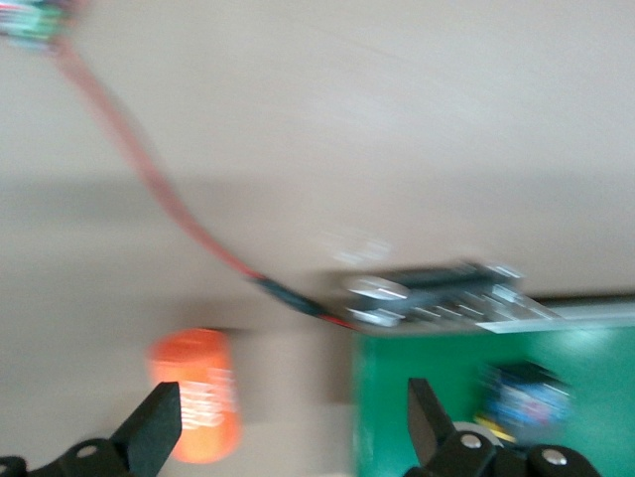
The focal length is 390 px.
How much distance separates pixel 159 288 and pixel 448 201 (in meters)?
0.222

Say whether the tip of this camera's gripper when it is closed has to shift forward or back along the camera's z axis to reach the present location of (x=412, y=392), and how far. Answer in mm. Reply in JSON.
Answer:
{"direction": "back", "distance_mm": 26}

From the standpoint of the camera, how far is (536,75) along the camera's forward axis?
0.895 feet

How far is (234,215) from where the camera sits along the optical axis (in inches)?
10.64

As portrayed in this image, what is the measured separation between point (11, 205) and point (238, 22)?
18.9 cm

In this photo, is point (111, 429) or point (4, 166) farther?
point (111, 429)

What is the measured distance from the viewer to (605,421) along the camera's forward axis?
10.58 inches

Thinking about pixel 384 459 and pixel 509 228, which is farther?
pixel 509 228

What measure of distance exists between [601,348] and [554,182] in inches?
4.90

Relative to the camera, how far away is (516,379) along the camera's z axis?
0.814 ft

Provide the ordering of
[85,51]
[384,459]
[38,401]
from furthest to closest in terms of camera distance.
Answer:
[38,401]
[384,459]
[85,51]

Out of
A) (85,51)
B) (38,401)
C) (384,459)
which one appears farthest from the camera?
(38,401)

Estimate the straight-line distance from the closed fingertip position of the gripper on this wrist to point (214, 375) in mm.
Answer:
114

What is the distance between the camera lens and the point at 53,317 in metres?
0.271

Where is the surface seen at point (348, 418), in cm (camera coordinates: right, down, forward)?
(2.4, 15.0, 32.6)

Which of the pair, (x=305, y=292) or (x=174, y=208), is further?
(x=305, y=292)

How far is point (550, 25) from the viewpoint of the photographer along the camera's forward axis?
26.5cm

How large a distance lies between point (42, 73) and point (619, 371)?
1.380 feet

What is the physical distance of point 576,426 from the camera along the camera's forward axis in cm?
26.7

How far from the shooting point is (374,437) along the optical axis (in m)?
0.254

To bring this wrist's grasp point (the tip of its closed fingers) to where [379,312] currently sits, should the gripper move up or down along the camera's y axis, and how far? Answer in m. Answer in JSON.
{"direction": "up", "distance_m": 0.020}

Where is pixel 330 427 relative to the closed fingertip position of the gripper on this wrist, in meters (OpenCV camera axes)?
(0.019, 0.095, 0.162)

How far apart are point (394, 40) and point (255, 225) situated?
0.156m

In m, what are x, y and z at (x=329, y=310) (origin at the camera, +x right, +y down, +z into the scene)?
(0.007, 0.052, 0.298)

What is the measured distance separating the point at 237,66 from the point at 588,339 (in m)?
0.291

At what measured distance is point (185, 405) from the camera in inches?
10.06

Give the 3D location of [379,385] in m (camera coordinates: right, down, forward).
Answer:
(0.037, 0.090, 0.244)
